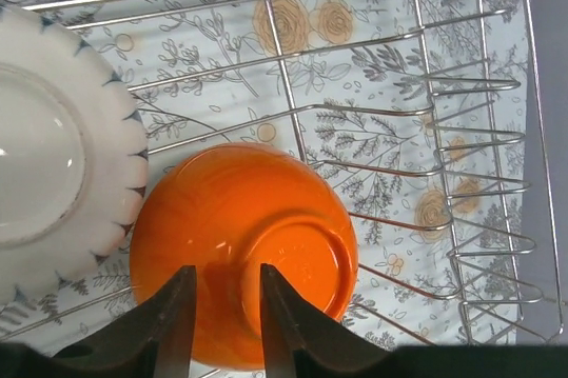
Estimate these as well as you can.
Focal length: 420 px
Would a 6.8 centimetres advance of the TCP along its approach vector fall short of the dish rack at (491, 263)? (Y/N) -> Y.
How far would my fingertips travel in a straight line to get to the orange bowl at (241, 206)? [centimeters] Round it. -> Roughly 3 centimetres.
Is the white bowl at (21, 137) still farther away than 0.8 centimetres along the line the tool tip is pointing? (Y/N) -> Y.
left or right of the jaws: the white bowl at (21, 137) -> Left.
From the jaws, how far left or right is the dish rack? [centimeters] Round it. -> Right: 22 centimetres.
